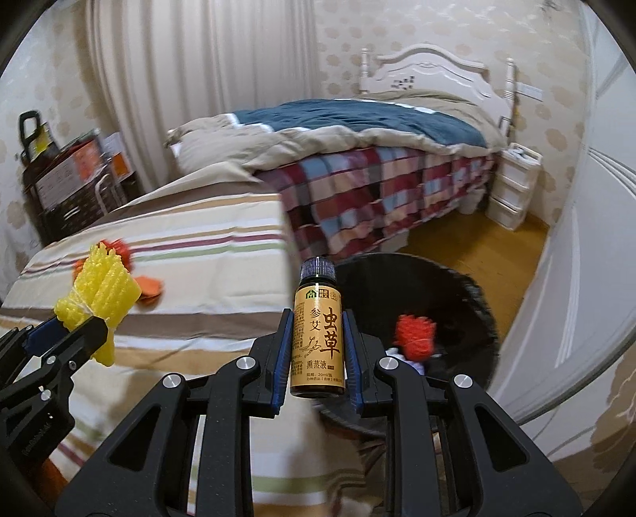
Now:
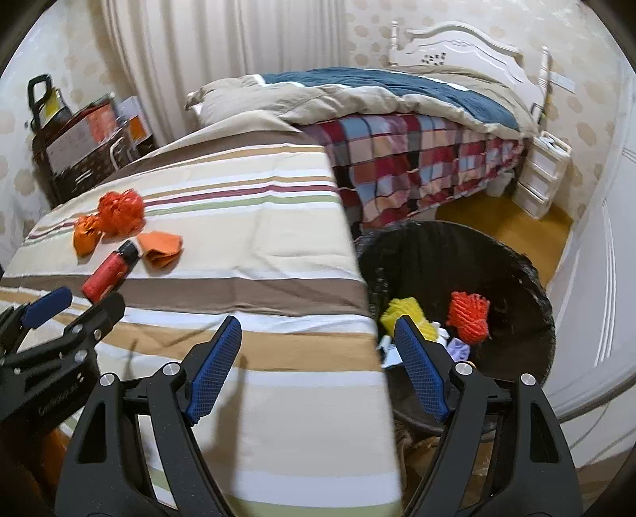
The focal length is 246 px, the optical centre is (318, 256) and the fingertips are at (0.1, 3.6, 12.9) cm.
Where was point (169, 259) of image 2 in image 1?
[152, 299]
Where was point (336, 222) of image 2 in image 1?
[278, 267]
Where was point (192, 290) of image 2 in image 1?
[169, 323]
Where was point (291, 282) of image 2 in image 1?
[241, 315]
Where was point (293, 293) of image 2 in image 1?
[241, 323]
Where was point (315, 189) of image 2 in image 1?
[266, 238]
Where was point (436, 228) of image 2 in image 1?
[381, 260]
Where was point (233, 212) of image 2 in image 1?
[202, 260]
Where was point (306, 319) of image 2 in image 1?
[249, 341]
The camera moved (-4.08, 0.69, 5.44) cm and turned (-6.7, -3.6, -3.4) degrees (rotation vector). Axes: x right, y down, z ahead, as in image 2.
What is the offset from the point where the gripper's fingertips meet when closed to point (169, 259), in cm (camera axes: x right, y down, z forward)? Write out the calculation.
Match in image 1: (152, 299)
Lens distortion: too large to triangulate
Estimated depth ~ 17.8 cm
Right of the camera ~ -12.5 cm
Down from the camera ~ 0.2 cm
From the fingertips = (right, down, depth) - fingertips = (-12.5, 0.2, 17.8) - (0.1, 3.6, 12.9) = (-12.6, -3.4, 4.9) cm
If I closed now, would that point be between the fingertips? no
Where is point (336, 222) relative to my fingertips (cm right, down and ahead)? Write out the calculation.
Match in image 1: (278, 267)
Lens distortion: small
With the camera's turn undone = (278, 267) rotated by (6.7, 3.6, 3.4) degrees = (294, 236)
Parallax in x = 294 - 336 = -42 px
Pixels from centre = 294 - 318 = -24 px
Depth = (focal length * move right - pixels from centre * move ahead) / parallax = (246 * (-4.08) - (-24) * 5.44) / (-42) = (-1003.68 - (-130.56)) / (-42) = -873.12 / (-42) = 20.8 cm
Right of the camera = (x - centre x) * depth / focal length = (336 - 318) * 20.8 / 246 = 1.5 cm
Down from the camera = (y - centre y) * depth / focal length = (222 - 256) * 20.8 / 246 = -2.9 cm
From the fingertips = (right, down, depth) - fingertips = (1.5, -2.9, 20.8) - (0.1, 3.6, 12.9) = (1.4, -6.5, 7.9) cm
If I closed now, would that point be between the fingertips? no
